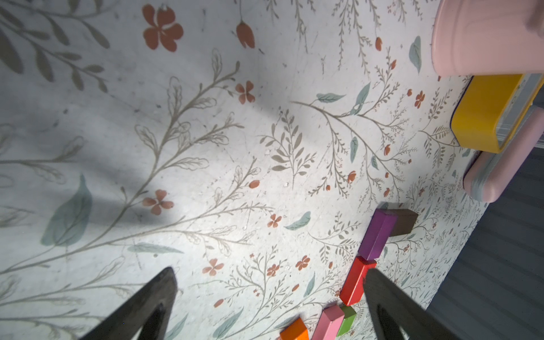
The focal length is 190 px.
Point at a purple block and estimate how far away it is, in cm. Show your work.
Position in the image: (382, 223)
Edges: (366, 260), (386, 213)
Size in the image = √((386 − 366)² + (260 − 213)²) = 51 px
Real size ≈ 5.9 cm
Depth = focal length × real size ÷ size in the image = 190 × 5.9 ÷ 51 = 22.0 cm
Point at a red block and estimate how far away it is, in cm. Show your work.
Position in the image: (352, 292)
Edges: (346, 305), (366, 260)
Size in the image = √((366 − 346)² + (305 − 260)²) = 49 px
Real size ≈ 6.2 cm
Depth = focal length × real size ÷ size in the image = 190 × 6.2 ÷ 49 = 24.0 cm
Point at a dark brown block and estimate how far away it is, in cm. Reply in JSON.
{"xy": [407, 217], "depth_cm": 24.6}
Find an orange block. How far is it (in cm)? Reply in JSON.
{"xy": [295, 327], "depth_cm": 21.4}
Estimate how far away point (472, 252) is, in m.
0.582
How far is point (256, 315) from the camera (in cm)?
18.0
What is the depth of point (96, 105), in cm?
8.1
